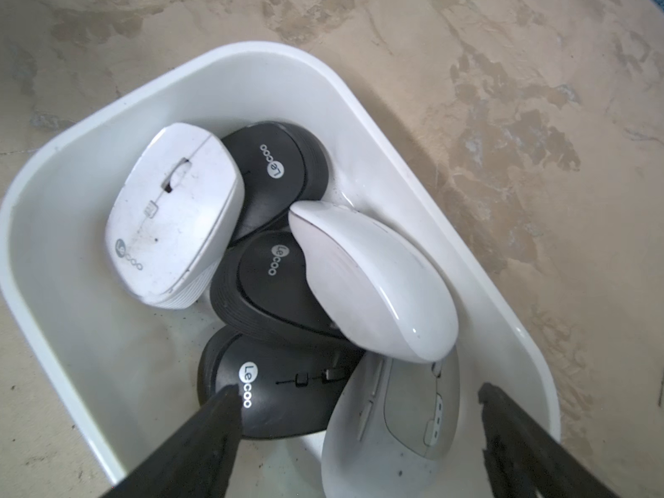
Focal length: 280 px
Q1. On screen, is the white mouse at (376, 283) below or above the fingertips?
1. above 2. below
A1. 1.

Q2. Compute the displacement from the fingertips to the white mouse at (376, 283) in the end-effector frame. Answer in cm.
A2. right by 0.6 cm, then up by 1.8 cm, then forward by 4.2 cm

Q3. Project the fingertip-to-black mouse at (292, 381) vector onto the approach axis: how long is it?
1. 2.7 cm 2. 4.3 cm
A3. 2.

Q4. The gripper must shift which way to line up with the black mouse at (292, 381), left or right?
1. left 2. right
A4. 1.

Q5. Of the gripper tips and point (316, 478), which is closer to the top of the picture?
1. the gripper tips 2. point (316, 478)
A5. 1.

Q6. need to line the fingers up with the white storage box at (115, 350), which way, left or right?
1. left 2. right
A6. 1.

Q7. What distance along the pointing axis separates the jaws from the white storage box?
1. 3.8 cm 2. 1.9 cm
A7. 1.

